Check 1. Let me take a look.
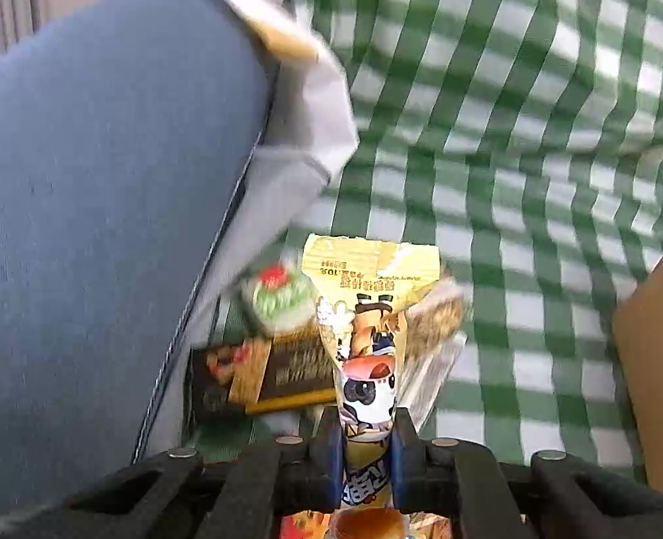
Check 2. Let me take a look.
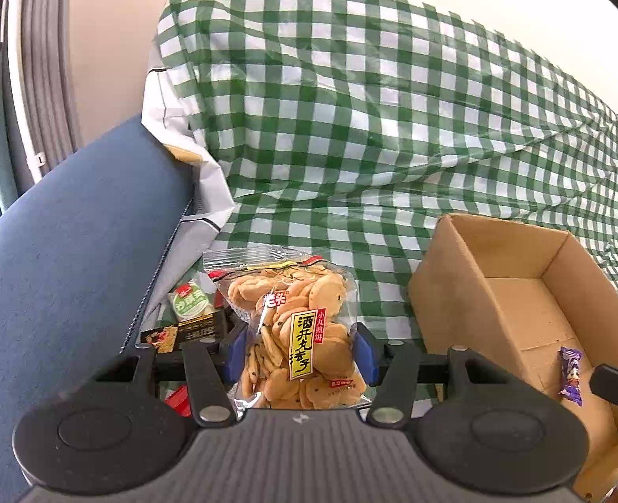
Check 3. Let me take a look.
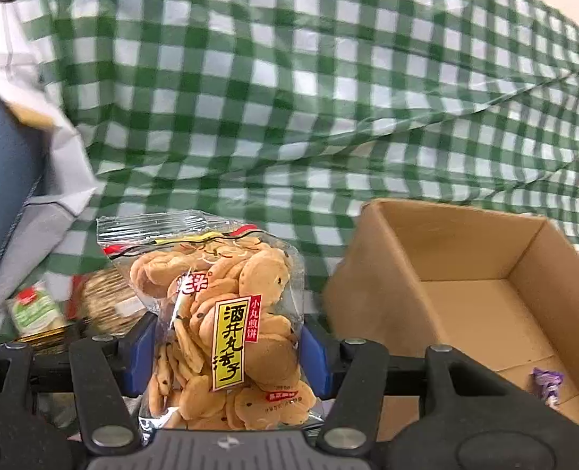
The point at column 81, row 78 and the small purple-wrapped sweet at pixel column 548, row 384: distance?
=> About 0.629 m.
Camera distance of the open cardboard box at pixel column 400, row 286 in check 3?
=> The open cardboard box at pixel column 400, row 286 in check 3 sits about 0.281 m away.
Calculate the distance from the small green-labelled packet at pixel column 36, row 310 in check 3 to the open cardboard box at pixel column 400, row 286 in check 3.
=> Around 0.286 m.
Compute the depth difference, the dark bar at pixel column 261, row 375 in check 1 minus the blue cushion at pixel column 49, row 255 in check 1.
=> The dark bar at pixel column 261, row 375 in check 1 sits 0.099 m further back.
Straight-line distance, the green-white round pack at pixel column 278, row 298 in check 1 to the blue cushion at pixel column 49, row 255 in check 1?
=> Looks like 0.164 m.
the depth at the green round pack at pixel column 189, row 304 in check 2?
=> Approximately 0.294 m.
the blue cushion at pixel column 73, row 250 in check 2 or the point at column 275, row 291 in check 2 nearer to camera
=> Should be the point at column 275, row 291 in check 2.
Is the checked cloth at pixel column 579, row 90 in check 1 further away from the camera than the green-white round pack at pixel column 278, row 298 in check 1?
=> Yes.
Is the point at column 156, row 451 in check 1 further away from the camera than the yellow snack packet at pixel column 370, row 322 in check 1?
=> Yes.
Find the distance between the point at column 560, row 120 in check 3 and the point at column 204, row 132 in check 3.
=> About 0.708 m.
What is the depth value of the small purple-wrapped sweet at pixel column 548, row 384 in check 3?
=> I'd say 0.322 m.
